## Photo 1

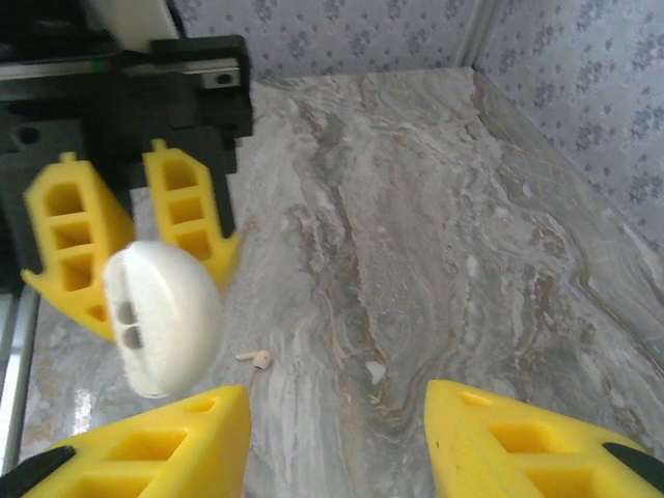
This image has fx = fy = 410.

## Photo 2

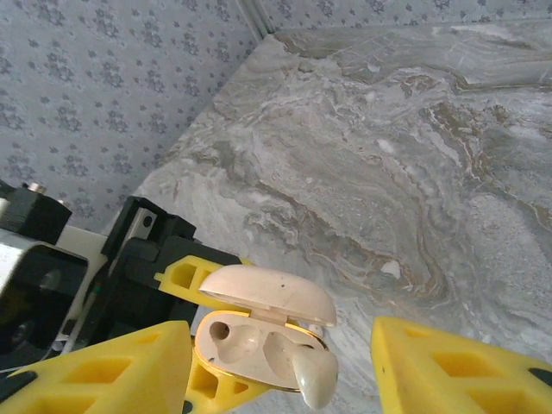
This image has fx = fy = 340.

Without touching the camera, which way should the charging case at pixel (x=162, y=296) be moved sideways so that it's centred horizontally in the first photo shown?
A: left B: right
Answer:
B
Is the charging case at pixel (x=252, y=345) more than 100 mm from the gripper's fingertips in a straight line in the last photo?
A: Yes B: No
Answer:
B
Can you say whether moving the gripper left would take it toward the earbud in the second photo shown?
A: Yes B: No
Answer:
B
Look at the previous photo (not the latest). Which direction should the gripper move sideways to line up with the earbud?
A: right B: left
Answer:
B
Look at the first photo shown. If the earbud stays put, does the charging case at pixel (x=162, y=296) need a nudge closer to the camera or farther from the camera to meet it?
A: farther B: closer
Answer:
A
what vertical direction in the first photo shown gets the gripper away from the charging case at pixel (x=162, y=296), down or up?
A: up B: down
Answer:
B
